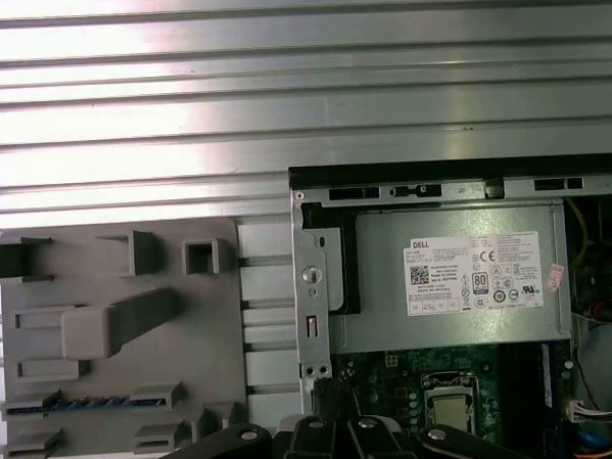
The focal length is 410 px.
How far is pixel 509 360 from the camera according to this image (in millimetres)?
359

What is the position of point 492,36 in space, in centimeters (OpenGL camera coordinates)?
(18.3, 18.9, -39.4)

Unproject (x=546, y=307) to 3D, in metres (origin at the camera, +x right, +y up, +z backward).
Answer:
(0.134, -0.043, -0.223)

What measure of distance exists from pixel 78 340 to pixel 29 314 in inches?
6.78

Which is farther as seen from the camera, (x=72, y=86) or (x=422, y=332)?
(x=72, y=86)

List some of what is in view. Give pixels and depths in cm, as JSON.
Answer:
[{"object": "grey fixture", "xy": [116, 335], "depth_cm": 24.3}]

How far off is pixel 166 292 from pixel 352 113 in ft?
0.789

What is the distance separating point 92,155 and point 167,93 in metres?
0.092

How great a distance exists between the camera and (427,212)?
0.224 metres

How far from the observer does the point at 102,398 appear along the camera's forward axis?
360 mm

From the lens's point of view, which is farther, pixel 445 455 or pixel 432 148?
pixel 432 148

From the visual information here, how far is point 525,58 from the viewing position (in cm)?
39.4

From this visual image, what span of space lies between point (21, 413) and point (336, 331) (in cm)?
30.4

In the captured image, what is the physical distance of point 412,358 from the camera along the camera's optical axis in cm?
36.0

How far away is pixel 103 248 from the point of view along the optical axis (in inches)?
14.61

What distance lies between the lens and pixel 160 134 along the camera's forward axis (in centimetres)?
38.5

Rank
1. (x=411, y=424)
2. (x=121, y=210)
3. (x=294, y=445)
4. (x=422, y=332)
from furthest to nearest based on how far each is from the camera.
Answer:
(x=121, y=210) > (x=411, y=424) > (x=422, y=332) > (x=294, y=445)

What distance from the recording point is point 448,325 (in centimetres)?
22.2
